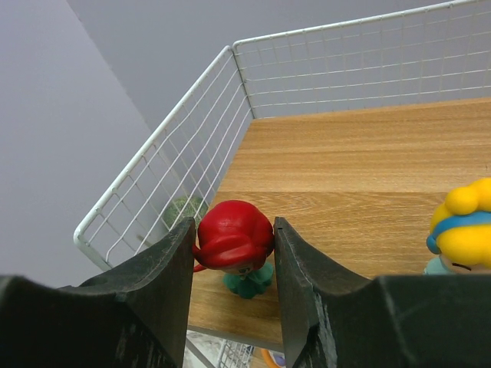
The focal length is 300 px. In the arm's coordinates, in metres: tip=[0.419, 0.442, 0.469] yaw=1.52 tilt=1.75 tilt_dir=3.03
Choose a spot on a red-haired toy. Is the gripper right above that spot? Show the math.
Red-haired toy: pixel (235, 238)
Going straight down, the gripper lands at: (235, 225)
Gap right in the image ≈ 0.005 m
Gap up in the image ≈ -0.022 m
Image right, in the arm's axes = (cos(yaw), sin(yaw)) = (cos(1.52), sin(1.52)) = (0.051, 0.999)
Image up, in the arm's axes = (-sin(yaw), cos(yaw)) = (-0.999, 0.051)
Move = gap right × image right + gap up × image up = 0.005 × (0.051, 0.999) + (-0.022) × (-0.999, 0.051) = (0.022, 0.004) m
Target = tip + move = (0.419, 0.442) + (0.022, 0.004) = (0.441, 0.446) m
Length of the move = √(0.022² + 0.004²) = 0.022 m
Lined up (within 0.02 m)? 0.022 ≥ 0.02, so no
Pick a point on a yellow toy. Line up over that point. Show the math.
Yellow toy: pixel (459, 238)
Going straight down, the gripper lands at: (235, 225)
Gap right in the image ≈ 0.081 m
Gap up in the image ≈ -0.040 m
Image right, in the arm's axes = (cos(yaw), sin(yaw)) = (cos(1.52), sin(1.52)) = (0.051, 0.999)
Image up, in the arm's axes = (-sin(yaw), cos(yaw)) = (-0.999, 0.051)
Move = gap right × image right + gap up × image up = 0.081 × (0.051, 0.999) + (-0.040) × (-0.999, 0.051) = (0.044, 0.079) m
Target = tip + move = (0.419, 0.442) + (0.044, 0.079) = (0.463, 0.521) m
Length of the move = √(0.044² + 0.079²) = 0.090 m
Lined up to begin with (within 0.02 m)? 0.090 ≥ 0.02, so no
